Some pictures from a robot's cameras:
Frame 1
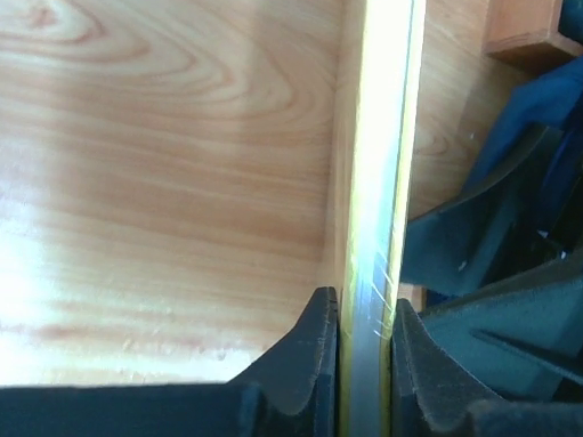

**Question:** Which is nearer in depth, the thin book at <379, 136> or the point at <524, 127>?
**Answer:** The thin book at <379, 136>.

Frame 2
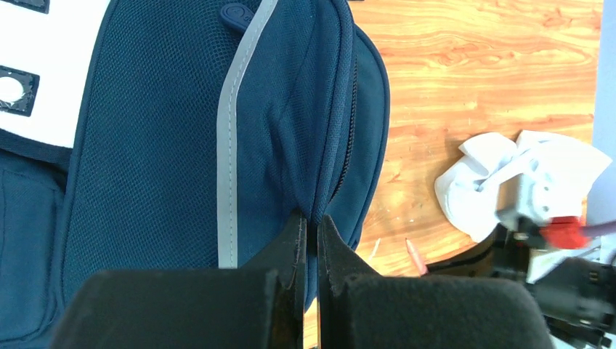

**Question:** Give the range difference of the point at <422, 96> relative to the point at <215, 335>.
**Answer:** The point at <422, 96> is farther by 39.9 cm.

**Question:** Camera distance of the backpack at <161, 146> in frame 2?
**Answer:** Close to 20.4 cm.

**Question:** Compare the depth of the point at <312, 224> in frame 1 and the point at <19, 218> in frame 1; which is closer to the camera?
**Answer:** The point at <19, 218> in frame 1, by the look of it.

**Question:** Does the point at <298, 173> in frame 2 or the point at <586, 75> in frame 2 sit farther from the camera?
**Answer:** The point at <586, 75> in frame 2 is the more distant one.

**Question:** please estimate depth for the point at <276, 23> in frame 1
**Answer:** Roughly 23.8 cm from the viewpoint.

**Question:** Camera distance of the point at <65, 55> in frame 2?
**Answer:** Depth: 22.8 cm.

